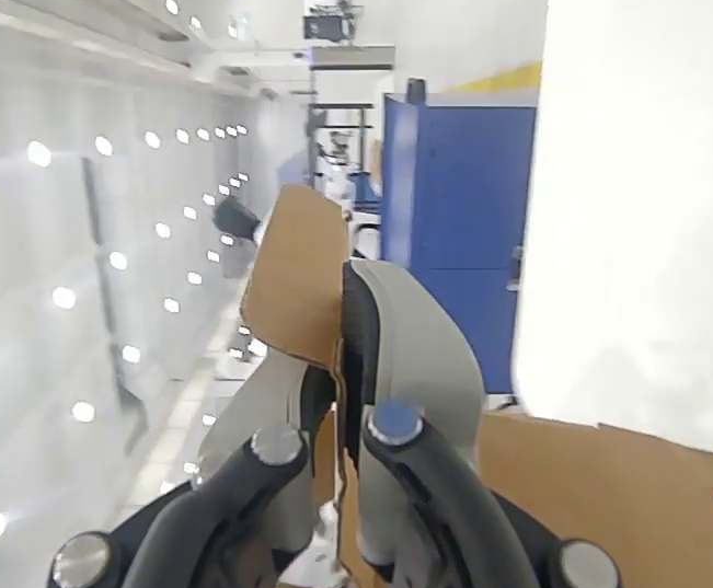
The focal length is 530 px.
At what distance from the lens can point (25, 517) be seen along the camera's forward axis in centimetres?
414.2

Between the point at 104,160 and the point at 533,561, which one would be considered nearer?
the point at 533,561

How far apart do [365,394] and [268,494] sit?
0.105 ft

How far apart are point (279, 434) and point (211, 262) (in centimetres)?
767.9

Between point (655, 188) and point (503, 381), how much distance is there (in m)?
0.740

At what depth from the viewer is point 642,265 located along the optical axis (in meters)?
0.488

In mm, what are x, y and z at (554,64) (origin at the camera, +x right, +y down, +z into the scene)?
(248, -286, 651)

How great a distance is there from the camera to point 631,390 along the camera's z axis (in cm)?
50.1

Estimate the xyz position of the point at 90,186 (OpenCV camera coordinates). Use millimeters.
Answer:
(-2809, -1187, 5374)

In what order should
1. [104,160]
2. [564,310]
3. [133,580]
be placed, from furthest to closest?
[104,160] > [564,310] > [133,580]

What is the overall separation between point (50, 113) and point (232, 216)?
3.613 metres

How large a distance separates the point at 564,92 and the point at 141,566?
0.682 meters

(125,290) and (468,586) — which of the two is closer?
(468,586)

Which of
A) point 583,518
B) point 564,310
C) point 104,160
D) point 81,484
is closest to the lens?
point 583,518

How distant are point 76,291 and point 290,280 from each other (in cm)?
567.2

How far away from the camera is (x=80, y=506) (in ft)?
15.964

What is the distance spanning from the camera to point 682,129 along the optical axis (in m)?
0.431

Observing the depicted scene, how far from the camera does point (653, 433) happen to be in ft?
1.534

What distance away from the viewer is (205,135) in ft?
23.458

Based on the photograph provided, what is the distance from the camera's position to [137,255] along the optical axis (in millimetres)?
6162

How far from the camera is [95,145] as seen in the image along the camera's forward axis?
5513 millimetres

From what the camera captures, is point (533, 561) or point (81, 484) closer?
point (533, 561)

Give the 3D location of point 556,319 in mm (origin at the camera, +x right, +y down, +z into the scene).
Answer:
(248, 27, 649)
